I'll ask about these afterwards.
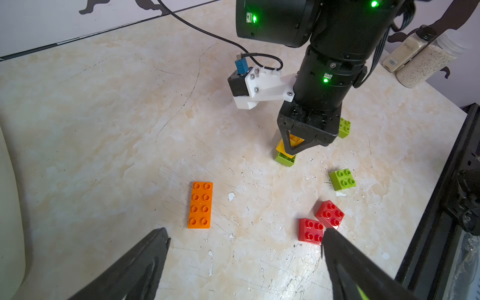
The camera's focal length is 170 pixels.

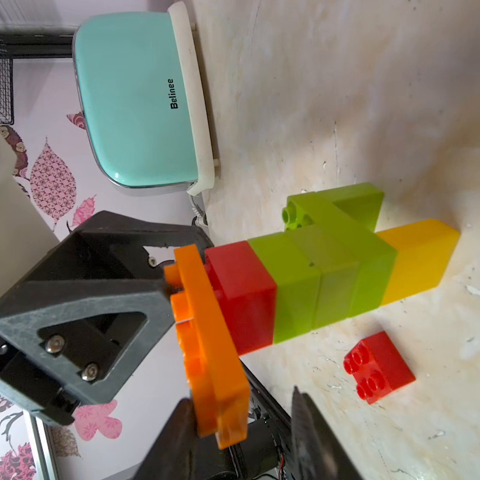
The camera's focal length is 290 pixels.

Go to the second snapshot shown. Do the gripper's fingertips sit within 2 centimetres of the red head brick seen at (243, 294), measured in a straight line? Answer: No.
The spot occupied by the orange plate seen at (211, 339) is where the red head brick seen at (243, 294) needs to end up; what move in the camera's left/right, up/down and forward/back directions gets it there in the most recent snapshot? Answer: Left: 0.9 centimetres, down: 1.0 centimetres, back: 1.9 centimetres.
